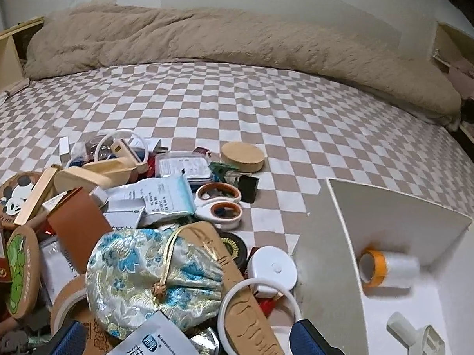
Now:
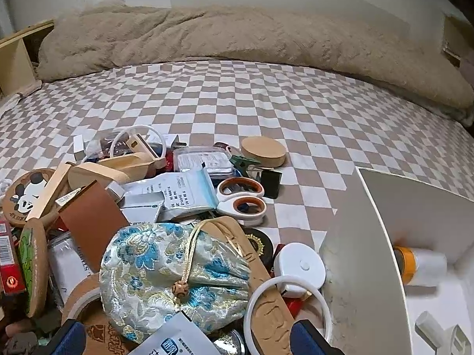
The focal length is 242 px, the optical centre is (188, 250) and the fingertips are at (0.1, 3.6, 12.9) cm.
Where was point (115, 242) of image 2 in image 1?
[100, 247]
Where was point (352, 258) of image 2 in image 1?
[320, 262]
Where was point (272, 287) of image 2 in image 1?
[245, 288]
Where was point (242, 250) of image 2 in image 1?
[217, 254]
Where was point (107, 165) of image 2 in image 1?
[92, 169]
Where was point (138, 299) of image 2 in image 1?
[121, 299]
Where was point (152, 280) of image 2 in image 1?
[134, 282]
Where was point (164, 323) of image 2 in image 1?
[145, 320]
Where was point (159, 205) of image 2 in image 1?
[140, 211]
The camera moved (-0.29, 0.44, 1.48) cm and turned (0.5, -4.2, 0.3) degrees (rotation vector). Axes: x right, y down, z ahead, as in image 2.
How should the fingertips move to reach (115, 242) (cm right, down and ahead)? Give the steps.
In image 1: (100, 247)
Lens distortion: small
Without the rotation = (100, 247) rotated by (-0.5, 4.2, -0.3) degrees = (120, 250)
Disparity in y = 250 − 242 = 8 px, too small to triangulate
Depth by eye ≈ 15.0 cm
Right of the camera ≈ -4.7 cm
Down from the camera ≈ -0.5 cm
From the fingertips = (right, down, depth) − fingertips = (-4.7, -0.5, 15.0) − (0.1, 3.6, 12.9) = (-4.8, -4.1, 2.1) cm
If I closed now, would that point be between the fingertips? no
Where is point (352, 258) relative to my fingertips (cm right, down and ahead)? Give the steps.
In image 1: (320, 262)
Lens distortion: too large to triangulate
Depth by eye ≈ 13.8 cm
Right of the camera ≈ 11.2 cm
Down from the camera ≈ 0.5 cm
From the fingertips = (right, down, depth) − fingertips = (11.2, 0.5, 13.8) − (0.1, 3.6, 12.9) = (11.1, -3.1, 0.9) cm
If I closed now, would that point be between the fingertips? no
